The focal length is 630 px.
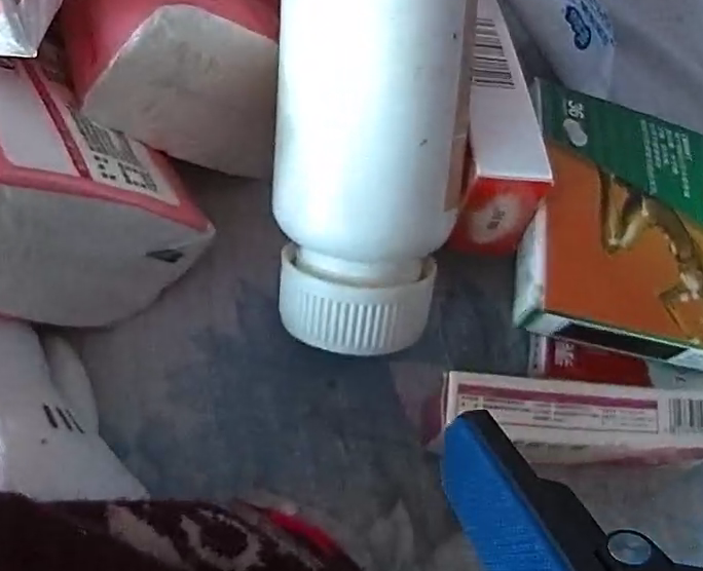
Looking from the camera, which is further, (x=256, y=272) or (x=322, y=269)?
(x=256, y=272)

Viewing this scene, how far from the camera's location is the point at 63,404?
0.513 feet

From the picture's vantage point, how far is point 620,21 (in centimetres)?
26.8

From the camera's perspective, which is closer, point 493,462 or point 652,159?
point 493,462

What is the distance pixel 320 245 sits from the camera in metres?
0.161

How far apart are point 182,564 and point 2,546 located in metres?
0.038

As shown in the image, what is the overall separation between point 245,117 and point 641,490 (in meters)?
0.177

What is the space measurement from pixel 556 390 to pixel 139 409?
0.410 ft

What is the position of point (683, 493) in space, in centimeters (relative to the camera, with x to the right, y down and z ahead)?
(11.8, 7.2, 19.0)

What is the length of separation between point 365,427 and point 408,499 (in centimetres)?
2.6

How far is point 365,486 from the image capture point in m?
0.185

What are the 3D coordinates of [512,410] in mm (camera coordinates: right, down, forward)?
(45, 34, 169)

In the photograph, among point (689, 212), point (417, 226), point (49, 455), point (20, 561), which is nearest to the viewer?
point (20, 561)

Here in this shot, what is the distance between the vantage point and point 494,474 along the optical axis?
0.326ft

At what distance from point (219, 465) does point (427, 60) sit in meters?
0.128

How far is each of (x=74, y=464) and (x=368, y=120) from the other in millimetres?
107

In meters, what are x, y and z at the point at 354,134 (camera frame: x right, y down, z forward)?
(0.001, -0.036, 0.147)

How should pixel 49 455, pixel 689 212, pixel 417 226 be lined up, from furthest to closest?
1. pixel 689 212
2. pixel 417 226
3. pixel 49 455

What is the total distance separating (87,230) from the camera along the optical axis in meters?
0.146

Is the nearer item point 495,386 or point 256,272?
point 495,386

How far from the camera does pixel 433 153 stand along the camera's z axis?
153 mm

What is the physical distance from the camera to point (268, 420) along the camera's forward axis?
19.0 cm

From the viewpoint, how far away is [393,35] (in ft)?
0.453
